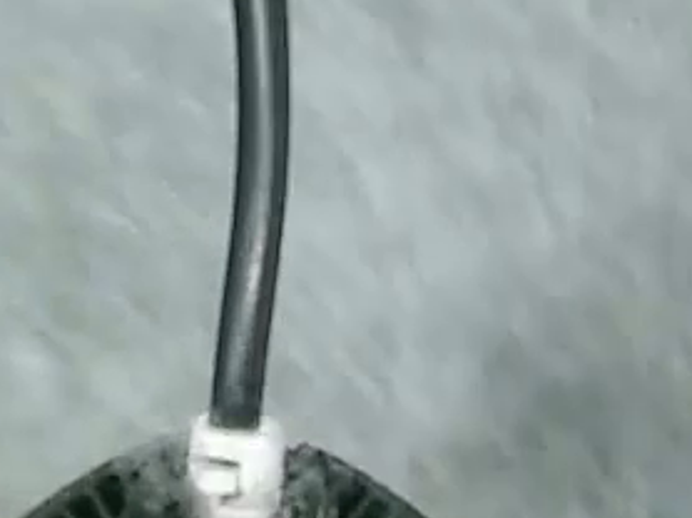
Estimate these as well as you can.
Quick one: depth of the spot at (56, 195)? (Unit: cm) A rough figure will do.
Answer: I'd say 26 centimeters.
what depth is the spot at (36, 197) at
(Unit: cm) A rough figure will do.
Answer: 26 centimeters, roughly.
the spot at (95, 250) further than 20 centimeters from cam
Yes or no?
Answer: yes
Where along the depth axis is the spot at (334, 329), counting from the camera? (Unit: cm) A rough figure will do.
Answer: Looks like 26 centimeters.
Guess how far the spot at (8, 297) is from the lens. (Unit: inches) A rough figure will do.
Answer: I'd estimate 10 inches.
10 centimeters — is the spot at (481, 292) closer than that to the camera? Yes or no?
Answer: no
